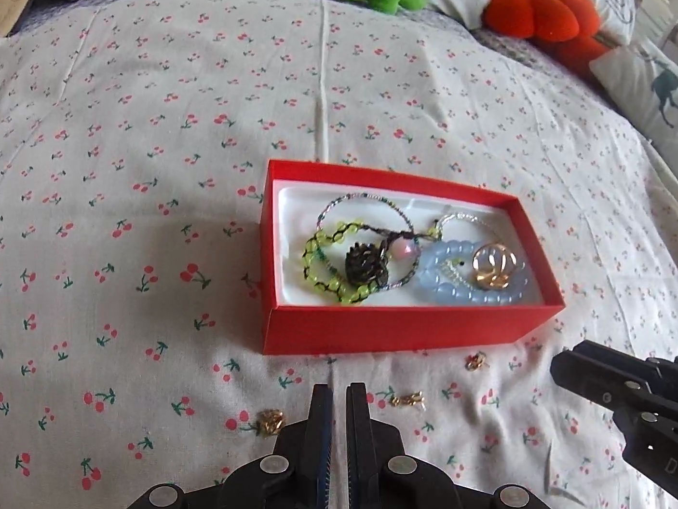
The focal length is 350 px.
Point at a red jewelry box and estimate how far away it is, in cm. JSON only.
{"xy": [293, 330], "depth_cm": 16.6}
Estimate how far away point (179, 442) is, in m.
0.157
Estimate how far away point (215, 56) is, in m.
0.298
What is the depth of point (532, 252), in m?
0.222
